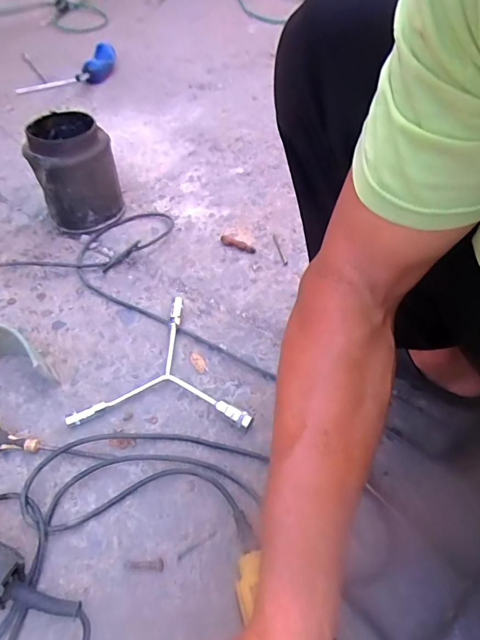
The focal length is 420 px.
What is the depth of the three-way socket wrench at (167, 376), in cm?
58.3
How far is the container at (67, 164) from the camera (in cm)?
74.9
